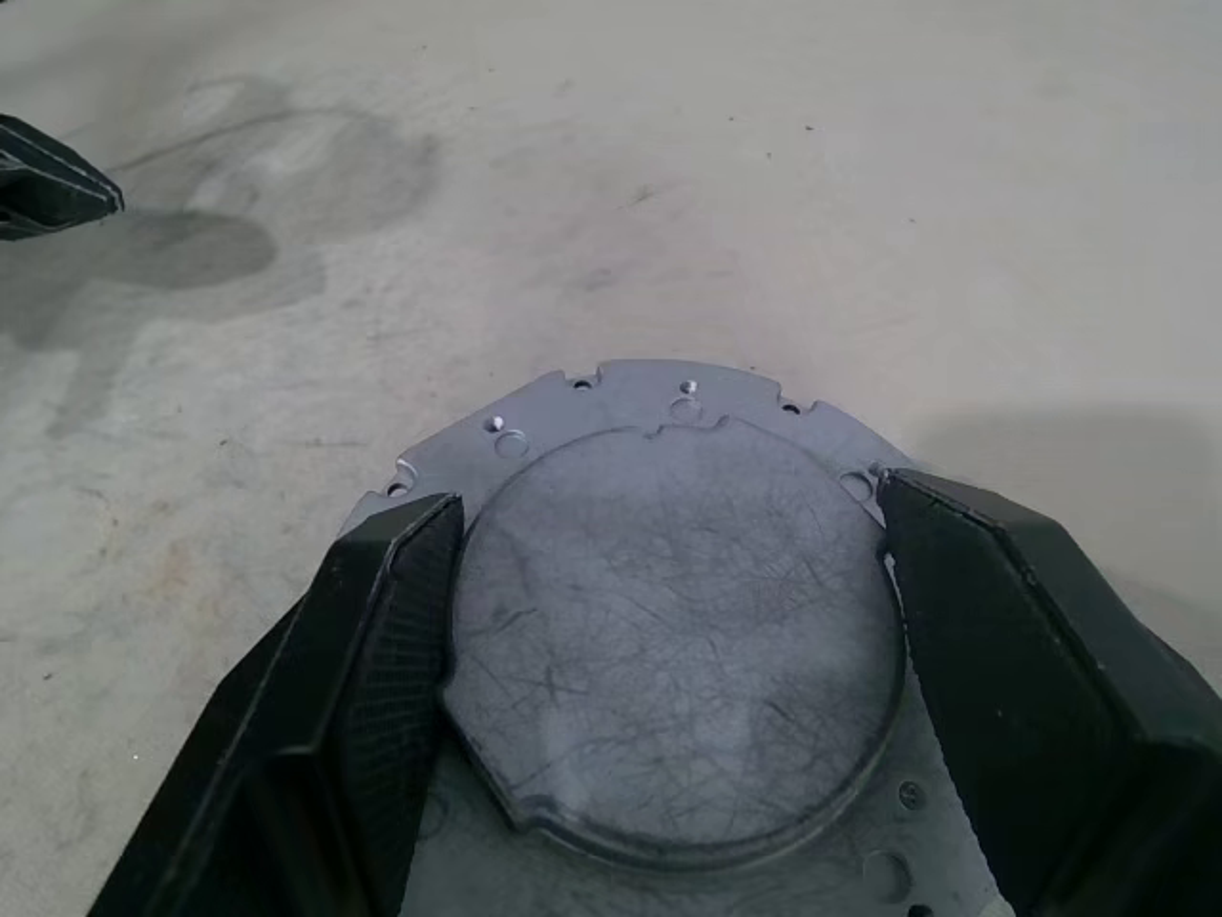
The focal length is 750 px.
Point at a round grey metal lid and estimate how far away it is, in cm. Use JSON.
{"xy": [673, 696], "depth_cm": 8.6}
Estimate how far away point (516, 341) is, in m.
0.18
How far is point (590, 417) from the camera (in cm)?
11.4
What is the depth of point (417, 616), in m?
0.08
